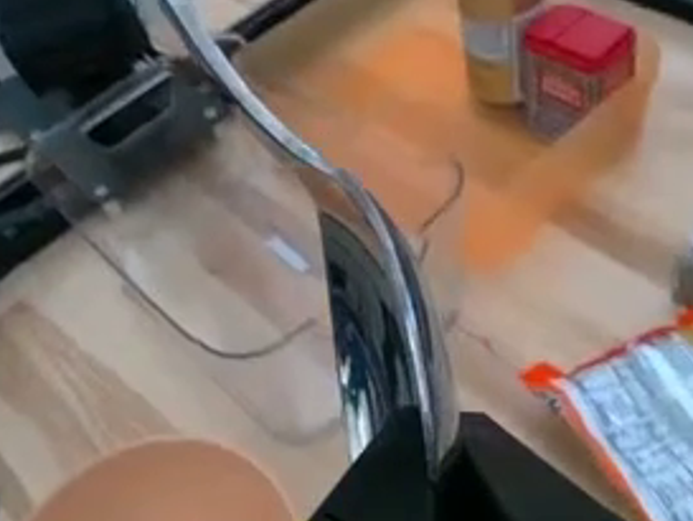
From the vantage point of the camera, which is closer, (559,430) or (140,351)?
(559,430)

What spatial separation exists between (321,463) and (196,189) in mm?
263

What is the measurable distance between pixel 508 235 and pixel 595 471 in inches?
6.54

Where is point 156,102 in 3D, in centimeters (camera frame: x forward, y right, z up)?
(64.0, -14.5, 11.9)

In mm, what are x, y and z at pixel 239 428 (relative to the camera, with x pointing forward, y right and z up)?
(491, -64, -101)

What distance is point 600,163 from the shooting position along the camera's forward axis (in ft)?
1.805

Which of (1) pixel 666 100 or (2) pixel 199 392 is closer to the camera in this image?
(2) pixel 199 392

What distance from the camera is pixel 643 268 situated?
50.4 centimetres

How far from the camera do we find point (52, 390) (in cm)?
54.3

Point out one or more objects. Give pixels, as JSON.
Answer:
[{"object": "shiny metal spoon-like utensil", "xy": [369, 326]}]

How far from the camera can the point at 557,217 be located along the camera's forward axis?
54.4 cm

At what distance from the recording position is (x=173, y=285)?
578 mm

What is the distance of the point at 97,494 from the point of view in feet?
1.344

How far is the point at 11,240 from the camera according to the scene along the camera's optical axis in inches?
24.38

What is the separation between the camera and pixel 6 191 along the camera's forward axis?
66.9cm

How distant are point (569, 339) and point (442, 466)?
41.4 centimetres

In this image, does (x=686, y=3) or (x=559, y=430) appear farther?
(x=686, y=3)
